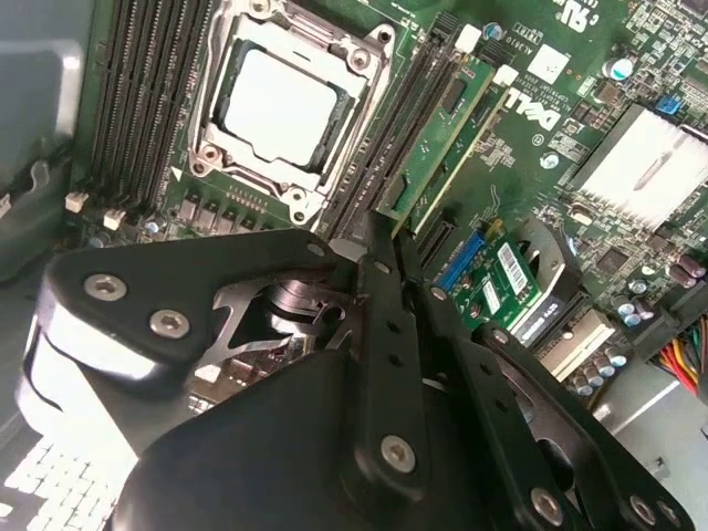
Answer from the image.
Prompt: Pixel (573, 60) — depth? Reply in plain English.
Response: Maybe 18.2 centimetres.

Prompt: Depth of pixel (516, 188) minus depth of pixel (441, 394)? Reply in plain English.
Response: 11.7 centimetres more distance.

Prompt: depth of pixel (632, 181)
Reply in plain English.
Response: The depth is 18.9 centimetres.

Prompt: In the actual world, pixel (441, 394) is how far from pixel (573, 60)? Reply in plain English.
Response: It comes to 16.1 centimetres.

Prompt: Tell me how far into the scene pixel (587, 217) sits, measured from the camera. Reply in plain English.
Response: 21.1 centimetres, roughly.

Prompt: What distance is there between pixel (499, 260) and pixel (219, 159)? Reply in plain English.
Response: 14.0 centimetres

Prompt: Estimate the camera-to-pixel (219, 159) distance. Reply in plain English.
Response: Depth: 21.3 centimetres.

